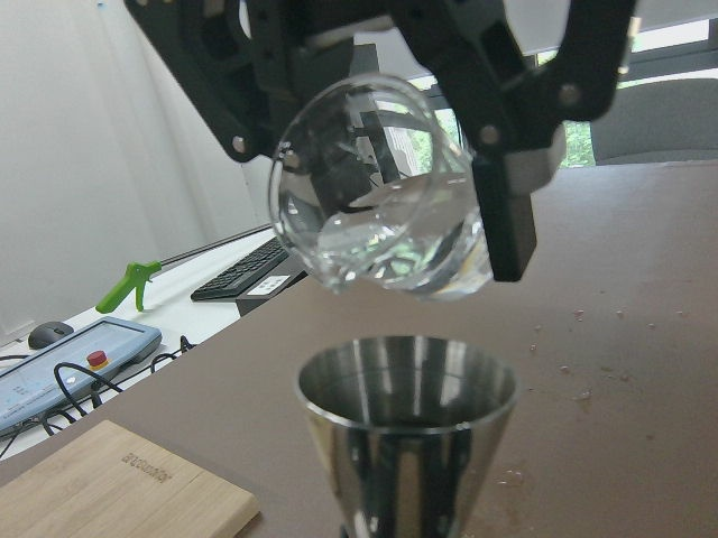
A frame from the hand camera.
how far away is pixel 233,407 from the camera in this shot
It's 54.7 cm away.
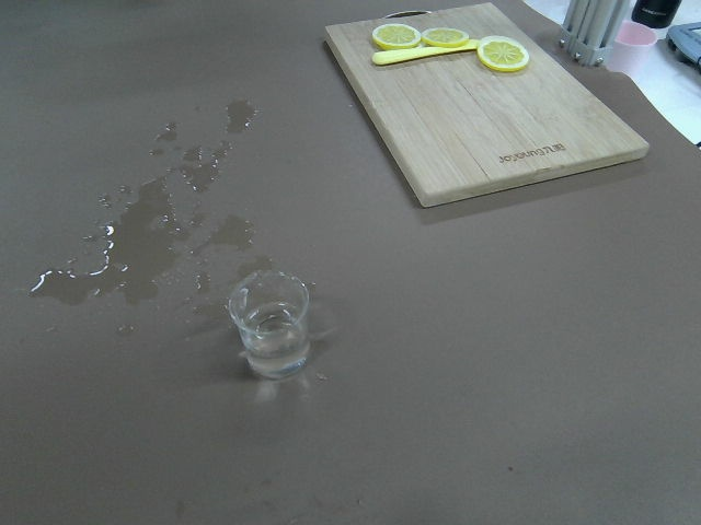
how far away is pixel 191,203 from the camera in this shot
It's 46.0 cm away.
